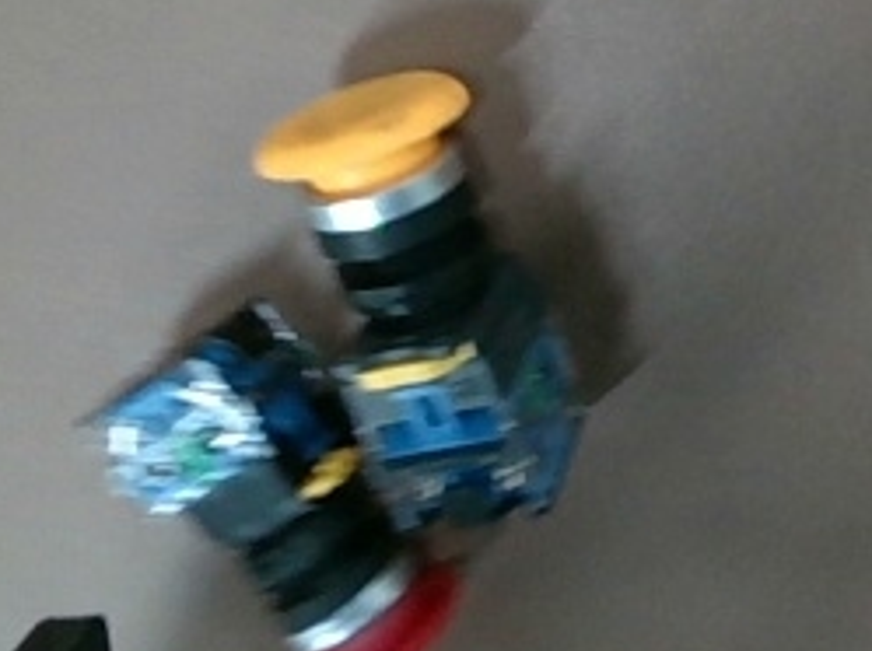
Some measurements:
Tell me how long the yellow-capped button seen at (365, 138) is, end to end. Tell me briefly.
Measured along its longest side, the yellow-capped button seen at (365, 138) is about 39 millimetres.

